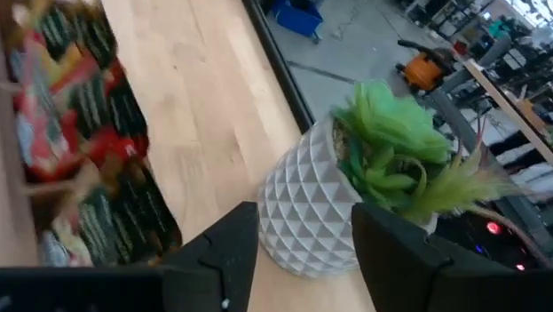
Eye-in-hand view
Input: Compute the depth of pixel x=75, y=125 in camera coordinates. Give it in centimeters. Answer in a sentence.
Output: From the viewpoint of this photo, pixel x=75, y=125 is 17 cm away.
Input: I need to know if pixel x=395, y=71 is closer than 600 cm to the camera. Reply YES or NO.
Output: YES.
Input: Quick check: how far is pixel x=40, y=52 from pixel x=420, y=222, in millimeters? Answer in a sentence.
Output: A straight line from pixel x=40, y=52 to pixel x=420, y=222 would be 303 mm long.
